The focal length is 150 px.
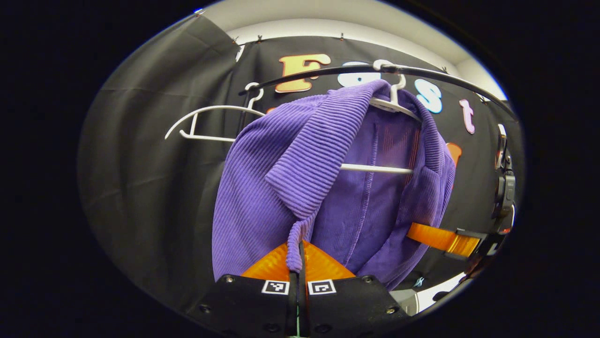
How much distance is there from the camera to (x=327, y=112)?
110 mm

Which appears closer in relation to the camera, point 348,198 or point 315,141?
point 315,141

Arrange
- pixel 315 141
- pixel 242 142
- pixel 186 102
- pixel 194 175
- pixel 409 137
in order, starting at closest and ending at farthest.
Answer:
1. pixel 315 141
2. pixel 242 142
3. pixel 409 137
4. pixel 186 102
5. pixel 194 175

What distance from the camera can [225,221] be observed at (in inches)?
5.36

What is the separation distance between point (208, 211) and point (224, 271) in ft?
2.15

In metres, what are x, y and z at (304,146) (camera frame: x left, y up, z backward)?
(-0.003, 0.021, -0.108)

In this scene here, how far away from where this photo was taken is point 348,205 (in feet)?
0.64

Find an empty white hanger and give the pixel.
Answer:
(206, 124)

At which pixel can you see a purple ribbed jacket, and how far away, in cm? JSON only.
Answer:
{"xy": [286, 164], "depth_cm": 10.8}

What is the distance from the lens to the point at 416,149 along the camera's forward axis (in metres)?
0.16

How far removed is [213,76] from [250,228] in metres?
0.85

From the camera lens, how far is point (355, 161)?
17.6 centimetres

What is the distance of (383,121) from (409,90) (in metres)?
0.66

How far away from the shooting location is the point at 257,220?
13.2cm

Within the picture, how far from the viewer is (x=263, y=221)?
0.434 feet

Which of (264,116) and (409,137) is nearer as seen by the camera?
(264,116)

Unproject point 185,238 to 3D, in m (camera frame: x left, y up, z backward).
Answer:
(0.549, -0.362, -0.491)

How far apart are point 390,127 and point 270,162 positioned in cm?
16.5

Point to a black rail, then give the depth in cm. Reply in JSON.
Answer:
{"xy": [328, 72], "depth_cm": 20.2}

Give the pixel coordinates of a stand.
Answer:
(504, 188)

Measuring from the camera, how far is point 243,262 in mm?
139
